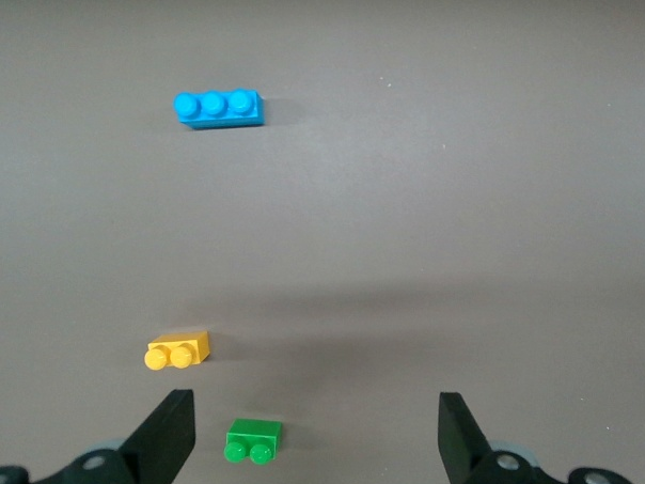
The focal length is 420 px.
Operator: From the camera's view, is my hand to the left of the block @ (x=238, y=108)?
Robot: nope
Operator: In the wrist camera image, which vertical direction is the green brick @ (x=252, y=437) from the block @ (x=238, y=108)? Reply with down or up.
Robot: down
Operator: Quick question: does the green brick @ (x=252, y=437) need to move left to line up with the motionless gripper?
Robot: nope
